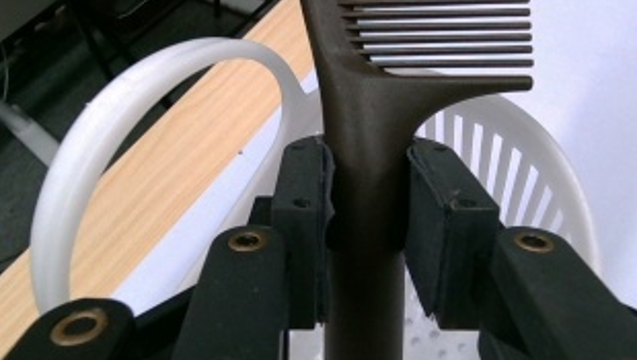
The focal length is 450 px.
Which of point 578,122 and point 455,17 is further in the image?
point 578,122

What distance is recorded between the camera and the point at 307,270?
0.266ft

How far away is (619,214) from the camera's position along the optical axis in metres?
0.19

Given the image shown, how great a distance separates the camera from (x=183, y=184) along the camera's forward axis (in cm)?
28.6

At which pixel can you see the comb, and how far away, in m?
(383,52), 0.100 m

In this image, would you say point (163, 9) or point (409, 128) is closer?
point (409, 128)

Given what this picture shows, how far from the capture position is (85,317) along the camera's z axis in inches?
2.50

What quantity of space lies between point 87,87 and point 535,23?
4.897ft

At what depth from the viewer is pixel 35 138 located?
130.6cm

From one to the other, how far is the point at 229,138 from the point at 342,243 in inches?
8.19

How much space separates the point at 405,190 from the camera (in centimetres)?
10.1

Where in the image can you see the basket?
[518, 163]

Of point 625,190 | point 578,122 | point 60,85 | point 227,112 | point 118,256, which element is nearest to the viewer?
point 625,190

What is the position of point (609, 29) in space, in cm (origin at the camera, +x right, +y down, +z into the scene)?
(16.9, -8.7, 24.9)

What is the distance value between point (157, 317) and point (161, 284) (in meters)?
0.17

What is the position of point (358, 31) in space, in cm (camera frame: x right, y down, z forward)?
(0.9, -3.4, 10.0)

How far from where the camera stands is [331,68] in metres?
0.10

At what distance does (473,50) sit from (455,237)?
4.6 cm

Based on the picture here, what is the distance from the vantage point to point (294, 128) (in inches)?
5.54
